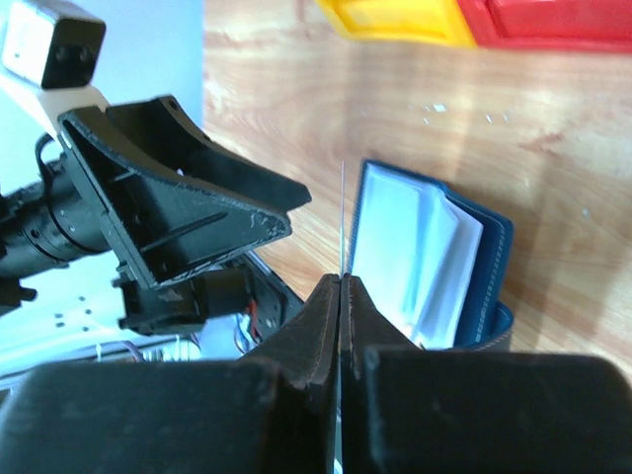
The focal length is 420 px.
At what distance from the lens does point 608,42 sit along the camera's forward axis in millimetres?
142

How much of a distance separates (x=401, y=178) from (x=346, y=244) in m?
0.101

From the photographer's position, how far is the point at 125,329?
459mm

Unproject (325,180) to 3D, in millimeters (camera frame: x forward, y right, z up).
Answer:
(384, 9, 51)

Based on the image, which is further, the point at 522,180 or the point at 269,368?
the point at 522,180

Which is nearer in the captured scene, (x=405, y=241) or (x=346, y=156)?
(x=405, y=241)

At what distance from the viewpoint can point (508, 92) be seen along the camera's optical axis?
21.4 centimetres

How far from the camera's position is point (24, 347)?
438 mm

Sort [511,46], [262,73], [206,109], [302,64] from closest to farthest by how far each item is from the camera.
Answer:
[511,46] → [302,64] → [262,73] → [206,109]

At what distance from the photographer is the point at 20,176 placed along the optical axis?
64.7 centimetres

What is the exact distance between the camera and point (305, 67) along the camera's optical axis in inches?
15.54

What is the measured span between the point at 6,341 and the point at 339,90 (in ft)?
1.337

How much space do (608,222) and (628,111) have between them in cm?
4.7

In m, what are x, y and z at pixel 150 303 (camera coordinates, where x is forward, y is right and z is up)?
(0.468, -0.178, -0.072)

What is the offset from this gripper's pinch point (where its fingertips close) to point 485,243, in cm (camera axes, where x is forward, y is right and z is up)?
(4.6, 7.8, 1.4)

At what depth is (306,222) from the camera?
42.3cm

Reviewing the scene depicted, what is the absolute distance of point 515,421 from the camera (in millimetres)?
30

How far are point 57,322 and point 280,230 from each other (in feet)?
1.122

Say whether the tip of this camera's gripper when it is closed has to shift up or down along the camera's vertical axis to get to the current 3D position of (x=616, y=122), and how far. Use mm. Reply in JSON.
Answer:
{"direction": "up", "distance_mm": 66}

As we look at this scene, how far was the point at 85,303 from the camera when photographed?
459mm

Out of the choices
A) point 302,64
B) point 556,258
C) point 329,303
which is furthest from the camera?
point 302,64

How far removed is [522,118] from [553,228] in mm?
57

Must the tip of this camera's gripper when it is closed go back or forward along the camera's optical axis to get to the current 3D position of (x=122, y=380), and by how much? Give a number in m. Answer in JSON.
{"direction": "back", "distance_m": 0.115}

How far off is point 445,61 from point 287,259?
10.93 inches

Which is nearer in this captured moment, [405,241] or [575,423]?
[575,423]

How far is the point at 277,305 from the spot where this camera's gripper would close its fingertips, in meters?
0.337

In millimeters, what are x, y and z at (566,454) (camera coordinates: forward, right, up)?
(28, 17, -15)
